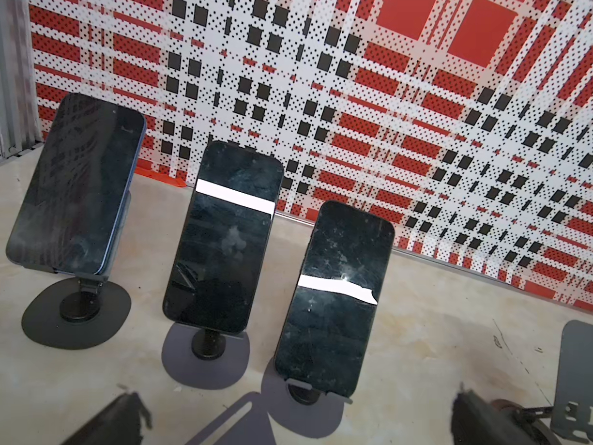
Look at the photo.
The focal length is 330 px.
Q: Tell me whether the jaws would still fall short of the grey stand at column 204, row 373 once pushed 0.08 meters along their axis. Yes or no?
A: Yes.
Q: How far is the phone at column 233, row 204 from the end effector fingertips in m?
A: 0.207 meters.
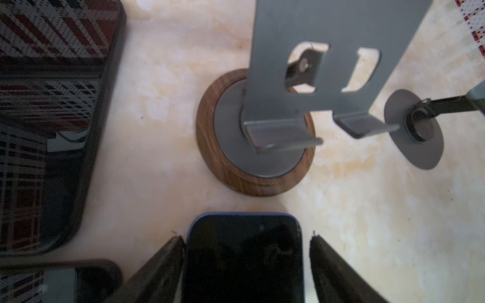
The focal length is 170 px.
Q: How far is the phone at column 245, row 256 from the end effector fingertips in m?
A: 0.010 meters.
